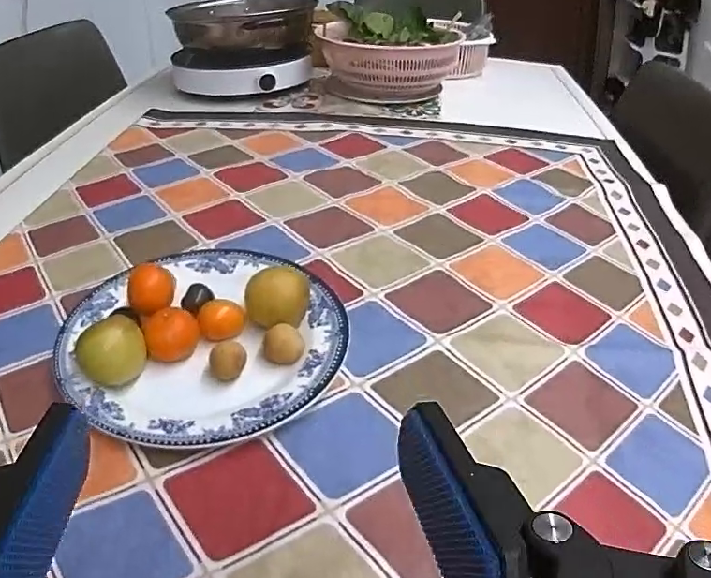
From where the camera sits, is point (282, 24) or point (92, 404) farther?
point (282, 24)

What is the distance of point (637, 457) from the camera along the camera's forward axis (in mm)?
342

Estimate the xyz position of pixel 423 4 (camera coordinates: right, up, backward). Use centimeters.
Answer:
(21.0, 75.3, -141.5)

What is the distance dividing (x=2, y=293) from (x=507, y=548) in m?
0.505

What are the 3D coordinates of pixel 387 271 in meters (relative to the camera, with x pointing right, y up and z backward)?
(0.028, 0.015, -0.504)

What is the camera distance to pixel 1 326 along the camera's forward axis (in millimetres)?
417

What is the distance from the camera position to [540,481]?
330 mm

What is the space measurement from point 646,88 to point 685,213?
0.295m

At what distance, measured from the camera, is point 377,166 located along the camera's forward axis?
0.685 meters

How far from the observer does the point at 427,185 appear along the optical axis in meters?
0.644

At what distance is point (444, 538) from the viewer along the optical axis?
0.097 meters

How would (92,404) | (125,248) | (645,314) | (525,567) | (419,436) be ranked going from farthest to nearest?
1. (125,248)
2. (645,314)
3. (92,404)
4. (419,436)
5. (525,567)

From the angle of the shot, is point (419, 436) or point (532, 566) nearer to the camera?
point (532, 566)

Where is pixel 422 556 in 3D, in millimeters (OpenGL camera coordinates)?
(41, -143, -288)

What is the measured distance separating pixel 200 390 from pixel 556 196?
0.465 metres

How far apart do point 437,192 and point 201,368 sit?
13.78 inches

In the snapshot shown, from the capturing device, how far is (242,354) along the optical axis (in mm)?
380

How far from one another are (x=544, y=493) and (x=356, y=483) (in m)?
0.115

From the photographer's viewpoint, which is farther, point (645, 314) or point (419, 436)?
point (645, 314)

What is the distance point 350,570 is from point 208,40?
81.7 cm

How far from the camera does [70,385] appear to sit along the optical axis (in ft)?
1.164

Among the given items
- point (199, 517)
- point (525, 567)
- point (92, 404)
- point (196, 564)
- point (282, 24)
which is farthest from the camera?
point (282, 24)

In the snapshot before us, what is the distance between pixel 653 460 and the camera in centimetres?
33.9
